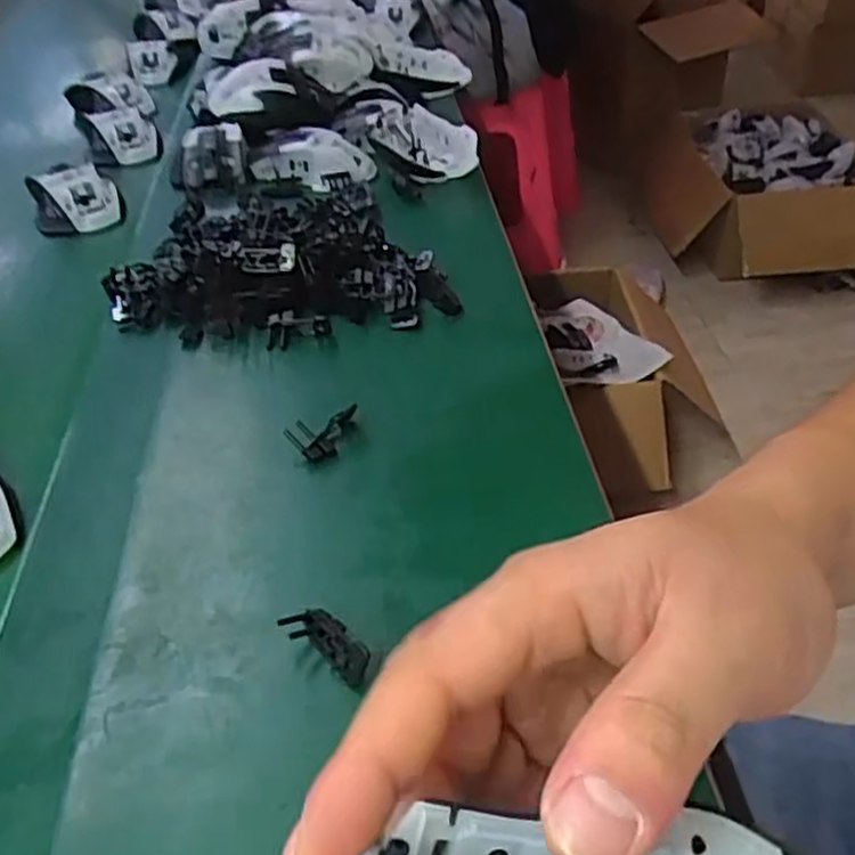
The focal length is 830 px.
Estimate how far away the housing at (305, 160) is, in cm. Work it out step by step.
Opposite edges: (250, 151), (377, 172)
Real size ≈ 11.3 cm
Size in the image = sqrt((377 - 250)^2 + (172 - 151)^2) = 129 px
Depth = focal length * real size / size in the image = 830 * 11.3 / 129 = 72.7 cm
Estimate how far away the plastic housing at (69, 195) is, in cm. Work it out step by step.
Opposite edges: (33, 198), (123, 199)
Real size ≈ 7.6 cm
Size in the image = sqrt((123 - 33)^2 + (199 - 198)^2) = 90 px
Depth = focal length * real size / size in the image = 830 * 7.6 / 90 = 70.1 cm
